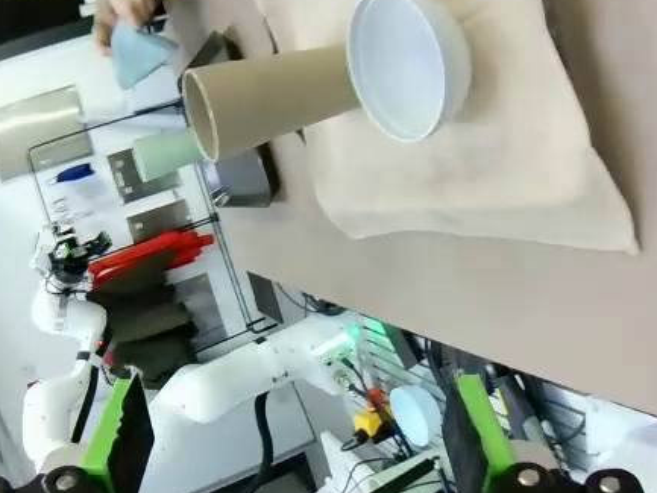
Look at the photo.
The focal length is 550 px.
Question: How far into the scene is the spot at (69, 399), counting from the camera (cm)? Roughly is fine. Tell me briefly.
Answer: Somewhere near 121cm.

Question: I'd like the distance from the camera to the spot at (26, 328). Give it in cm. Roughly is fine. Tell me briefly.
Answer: Approximately 403cm.

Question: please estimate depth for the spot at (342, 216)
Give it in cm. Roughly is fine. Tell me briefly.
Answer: Around 63cm.

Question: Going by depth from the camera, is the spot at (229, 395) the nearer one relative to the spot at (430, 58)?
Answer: nope

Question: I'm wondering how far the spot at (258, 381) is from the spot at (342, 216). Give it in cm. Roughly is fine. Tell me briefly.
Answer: ~58cm

